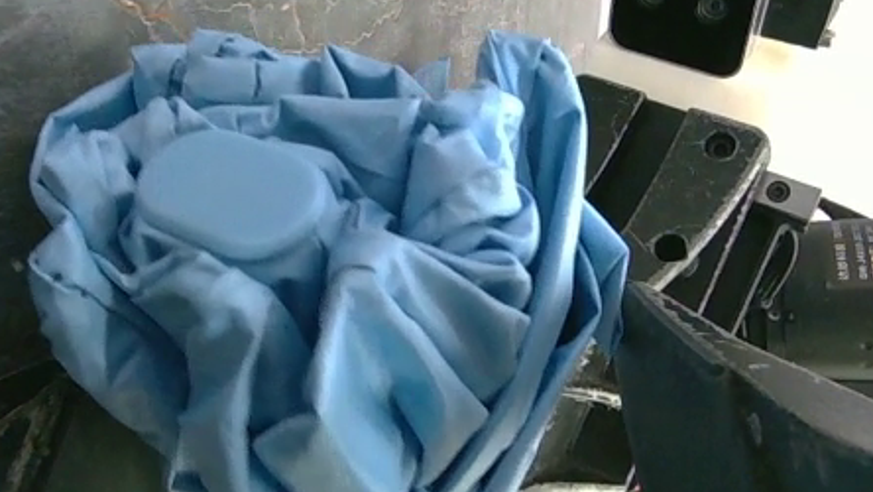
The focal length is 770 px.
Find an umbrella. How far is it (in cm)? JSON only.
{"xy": [341, 361], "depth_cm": 8.8}
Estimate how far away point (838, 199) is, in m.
0.672
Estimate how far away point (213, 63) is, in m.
0.107
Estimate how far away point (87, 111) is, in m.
0.104
